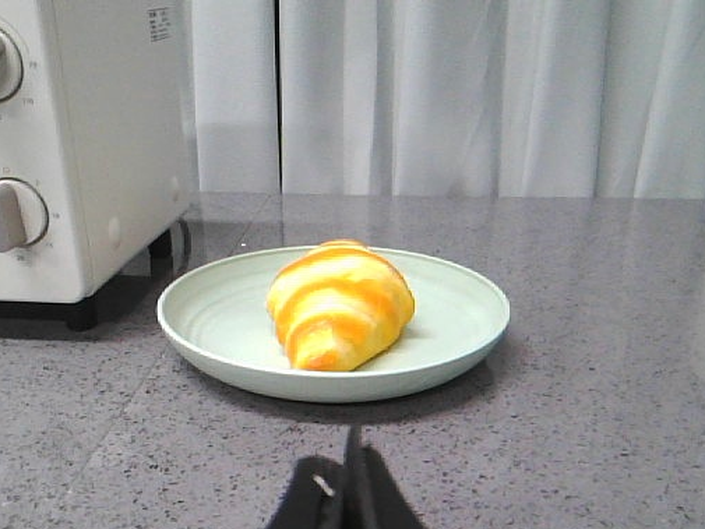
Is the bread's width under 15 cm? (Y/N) Y
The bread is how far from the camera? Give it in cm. Approx. 35.5 cm
